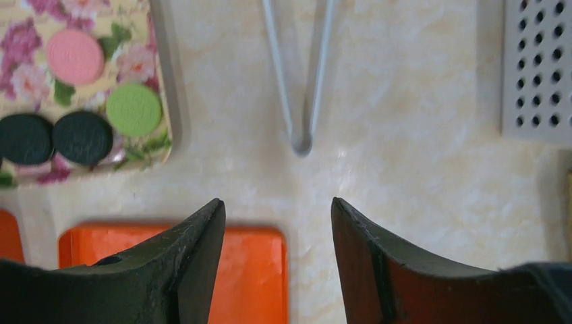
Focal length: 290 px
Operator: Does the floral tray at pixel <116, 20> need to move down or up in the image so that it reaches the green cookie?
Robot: down
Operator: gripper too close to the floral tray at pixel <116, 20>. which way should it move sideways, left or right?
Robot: right
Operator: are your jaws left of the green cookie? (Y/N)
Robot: N
